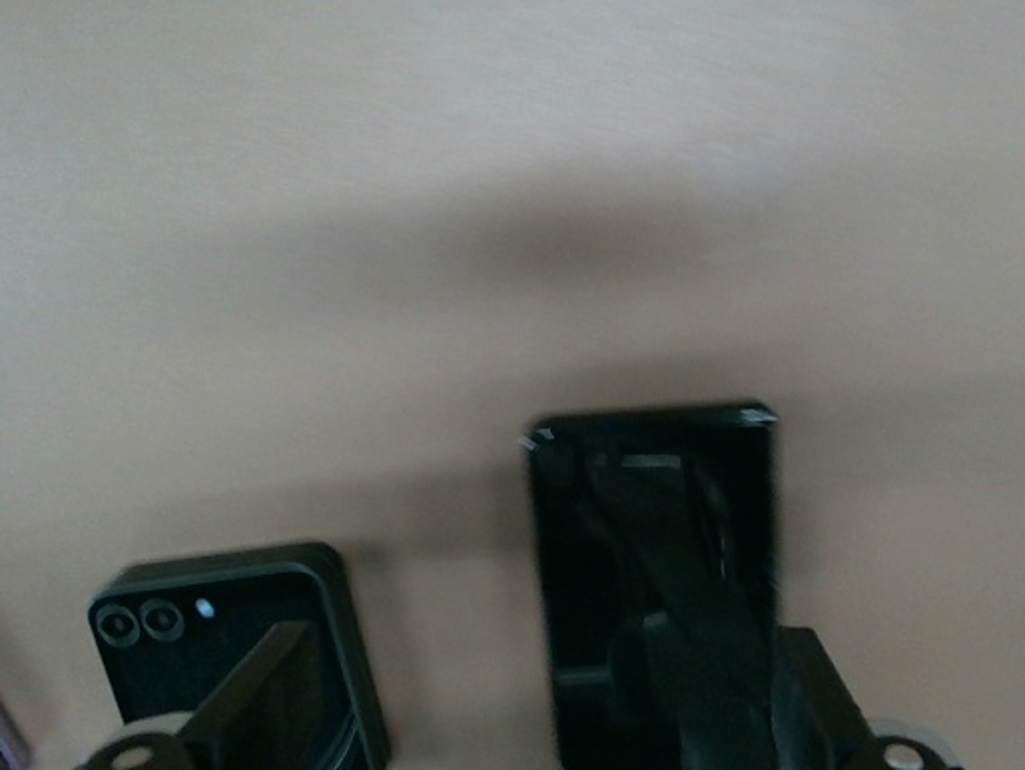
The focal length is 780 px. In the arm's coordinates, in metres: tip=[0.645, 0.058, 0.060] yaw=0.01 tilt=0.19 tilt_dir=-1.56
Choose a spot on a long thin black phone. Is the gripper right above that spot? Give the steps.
Long thin black phone: pixel (641, 545)
Where the gripper would land: (560, 513)
Offset right in the image ≈ 0.024 m
Offset up in the image ≈ -0.010 m
Image right, in the arm's axes = (cos(yaw), sin(yaw)) = (cos(0.01), sin(0.01)) = (1.000, 0.010)
Image up, in the arm's axes = (-sin(yaw), cos(yaw)) = (-0.010, 1.000)
Move = offset right × image right + offset up × image up = 0.024 × (1.000, 0.010) + (-0.010) × (-0.010, 1.000) = (0.024, -0.010) m
Goal = tip + move = (0.645, 0.058) + (0.024, -0.010) = (0.669, 0.048) m
Distance to move = √(0.024² + (-0.010)²) = 0.026 m
Lined up (within 0.02 m)? 0.026 ≥ 0.02, so no
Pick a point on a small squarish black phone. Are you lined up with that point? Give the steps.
Small squarish black phone: pixel (194, 631)
Where the gripper would land: (560, 513)
Offset right in the image ≈ -0.108 m
Offset up in the image ≈ -0.035 m
Image right, in the arm's axes = (cos(yaw), sin(yaw)) = (cos(0.01), sin(0.01)) = (1.000, 0.010)
Image up, in the arm's axes = (-sin(yaw), cos(yaw)) = (-0.010, 1.000)
Move = offset right × image right + offset up × image up = -0.108 × (1.000, 0.010) + (-0.035) × (-0.010, 1.000) = (-0.108, -0.036) m
Goal = tip + move = (0.645, 0.058) + (-0.108, -0.036) = (0.537, 0.022) m
Distance to move = √((-0.108)² + (-0.036)²) = 0.114 m
Lined up (within 0.02 m)? 0.114 ≥ 0.02, so no
